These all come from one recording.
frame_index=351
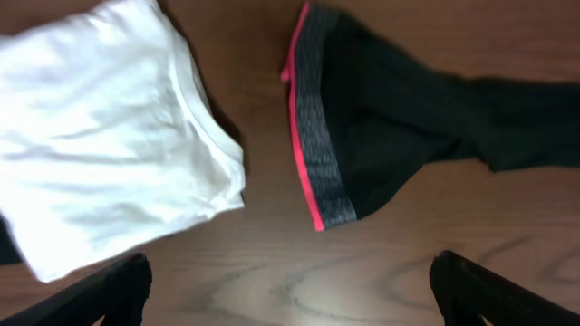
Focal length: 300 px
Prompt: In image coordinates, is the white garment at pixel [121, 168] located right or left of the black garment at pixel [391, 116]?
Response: Left.

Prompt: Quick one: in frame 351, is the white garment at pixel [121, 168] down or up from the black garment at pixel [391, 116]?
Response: Down.

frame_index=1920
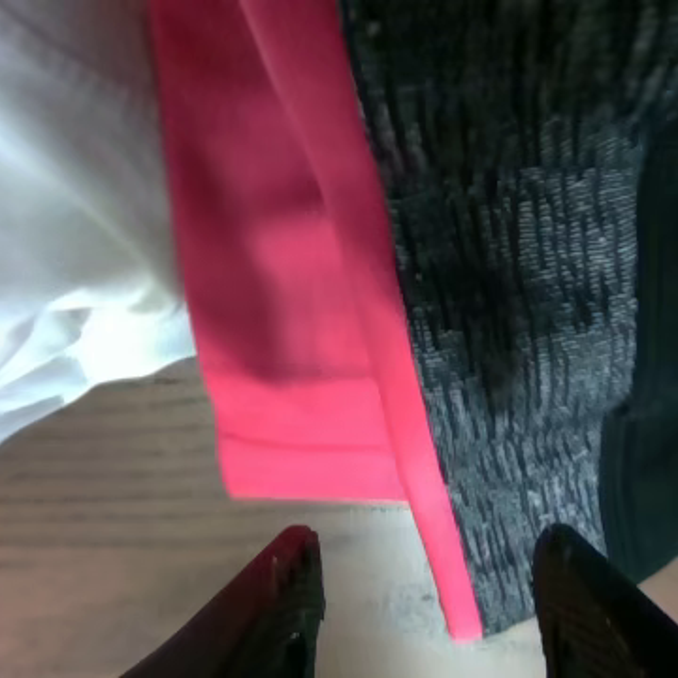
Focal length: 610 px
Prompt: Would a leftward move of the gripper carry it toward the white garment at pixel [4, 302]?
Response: Yep.

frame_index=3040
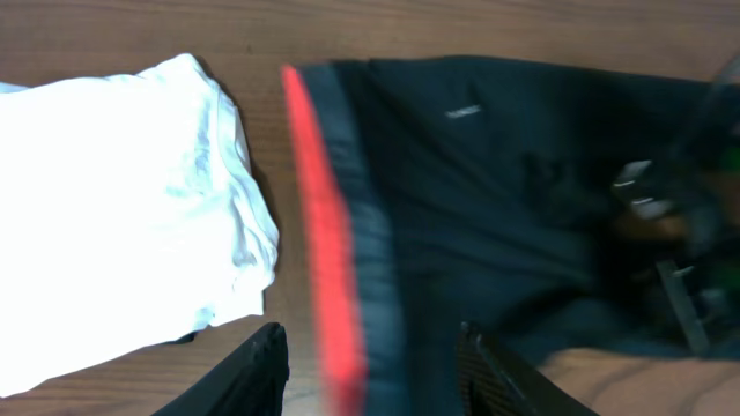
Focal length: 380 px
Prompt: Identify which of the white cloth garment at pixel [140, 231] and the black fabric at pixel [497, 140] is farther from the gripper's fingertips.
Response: The black fabric.

